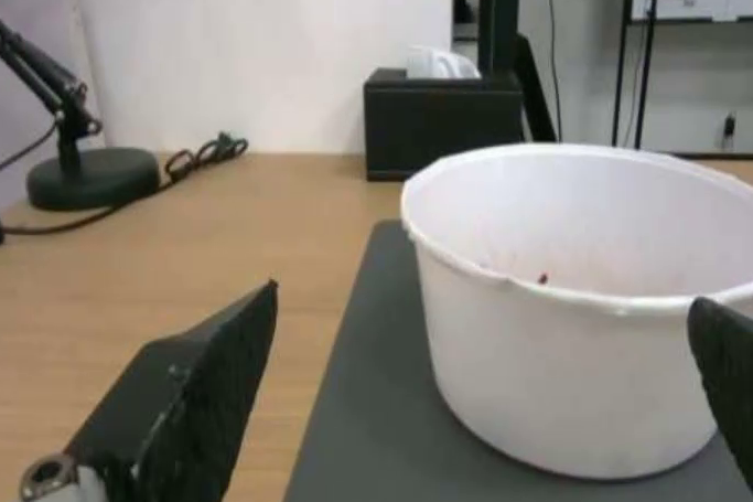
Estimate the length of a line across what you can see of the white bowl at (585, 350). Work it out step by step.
True size ≈ 21.7 cm
Edges: (570, 474), (611, 149)
Size in pixels = sqrt((611 - 570)^2 + (474 - 149)^2) = 328 px
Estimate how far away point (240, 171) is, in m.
0.743
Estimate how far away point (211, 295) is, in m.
0.468
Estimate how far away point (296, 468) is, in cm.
30.4
